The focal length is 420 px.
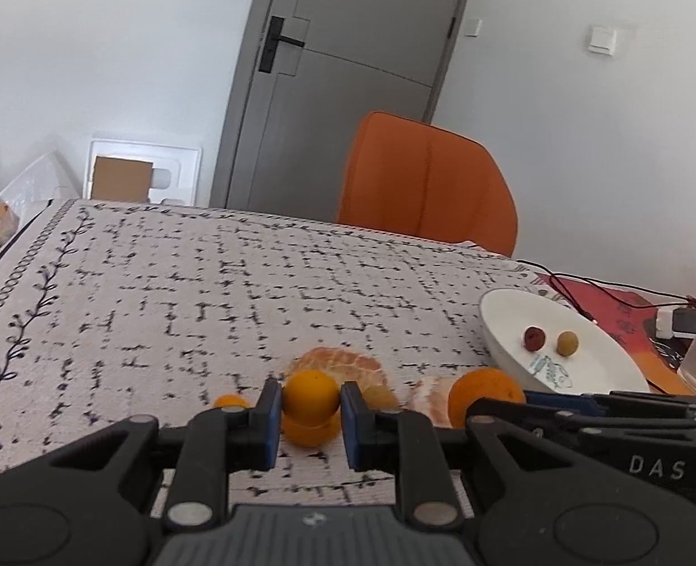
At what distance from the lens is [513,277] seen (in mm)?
567

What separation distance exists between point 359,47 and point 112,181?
111.0cm

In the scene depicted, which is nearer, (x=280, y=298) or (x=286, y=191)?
(x=280, y=298)

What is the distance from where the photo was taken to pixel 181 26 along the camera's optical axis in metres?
1.264

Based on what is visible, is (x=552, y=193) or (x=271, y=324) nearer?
(x=271, y=324)

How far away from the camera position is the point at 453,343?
1.214 feet

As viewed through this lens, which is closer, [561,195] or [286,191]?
[561,195]

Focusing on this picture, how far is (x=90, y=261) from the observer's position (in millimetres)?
316

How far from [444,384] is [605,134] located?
1.043m

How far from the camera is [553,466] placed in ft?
0.248

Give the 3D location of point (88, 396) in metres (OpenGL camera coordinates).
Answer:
(-0.143, -0.063, -0.196)

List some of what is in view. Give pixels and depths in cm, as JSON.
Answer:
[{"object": "patterned tablecloth", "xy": [216, 299], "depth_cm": 32.0}, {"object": "orange chair", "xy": [424, 186], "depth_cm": 89.0}, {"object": "grey door", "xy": [351, 56], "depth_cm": 152.6}]

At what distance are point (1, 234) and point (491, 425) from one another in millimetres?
1690

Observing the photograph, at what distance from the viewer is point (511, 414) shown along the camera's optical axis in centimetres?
14.9

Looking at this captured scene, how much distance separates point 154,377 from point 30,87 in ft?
5.389

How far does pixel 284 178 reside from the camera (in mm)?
1686

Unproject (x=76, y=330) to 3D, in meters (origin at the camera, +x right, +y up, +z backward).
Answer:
(-0.180, -0.031, -0.237)

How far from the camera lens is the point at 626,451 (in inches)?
4.01
